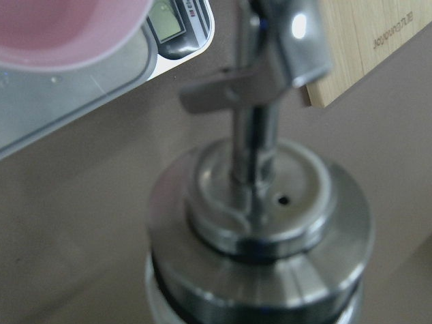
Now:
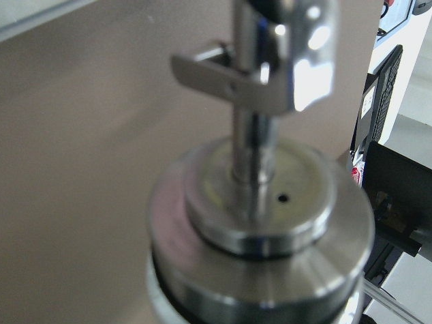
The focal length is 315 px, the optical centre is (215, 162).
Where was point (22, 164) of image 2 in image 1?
[78, 237]
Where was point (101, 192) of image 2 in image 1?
hidden
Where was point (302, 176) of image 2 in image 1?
moved
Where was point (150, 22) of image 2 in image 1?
hidden
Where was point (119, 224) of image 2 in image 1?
hidden
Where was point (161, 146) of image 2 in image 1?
hidden
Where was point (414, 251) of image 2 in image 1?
out of view
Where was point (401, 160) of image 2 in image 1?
out of view
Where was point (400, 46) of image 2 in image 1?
out of view
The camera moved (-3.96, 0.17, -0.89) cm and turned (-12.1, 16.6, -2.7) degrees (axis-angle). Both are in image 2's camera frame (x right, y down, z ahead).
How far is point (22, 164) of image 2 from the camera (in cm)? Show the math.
Match in image 1: (78, 237)
Lens distortion: small
With the camera's turn undone = (78, 237) rotated by (12.1, -16.6, 2.7) degrees = (-47, 167)
Shift in x = -47 − 22 = -69 px
Pixels from centre = -47 − 215 = -262 px
Depth = (focal length × move right − pixels from centre × move ahead) ÷ shift = (315 × (-3.96) − (-262) × (-0.89)) ÷ (-69) = (-1247.4 − 233.18) ÷ (-69) = -1480.58 ÷ (-69) = 21.5 cm
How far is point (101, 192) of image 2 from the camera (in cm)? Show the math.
Match in image 1: hidden, so can't triangulate
Depth ≈ 27.7 cm
